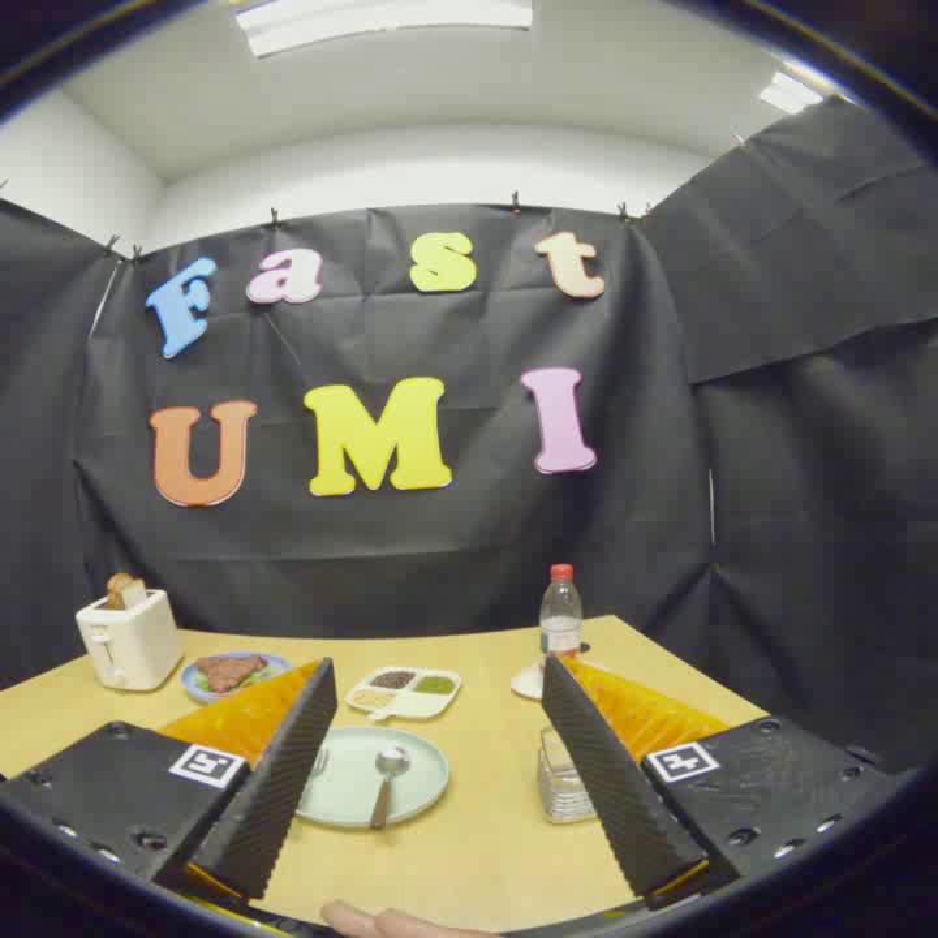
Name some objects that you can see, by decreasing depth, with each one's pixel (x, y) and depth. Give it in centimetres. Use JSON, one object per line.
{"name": "yellow foam letter", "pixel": [442, 263], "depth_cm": 111.7}
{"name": "yellow foam letter", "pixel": [407, 425], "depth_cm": 105.7}
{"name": "orange foam letter", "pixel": [173, 478], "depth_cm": 94.7}
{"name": "plastic bottle", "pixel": [560, 615], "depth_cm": 54.4}
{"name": "steak", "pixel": [223, 674], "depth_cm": 53.0}
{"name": "white divided sauce dish", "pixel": [379, 704], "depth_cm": 51.9}
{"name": "white toaster", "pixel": [138, 648], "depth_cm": 46.1}

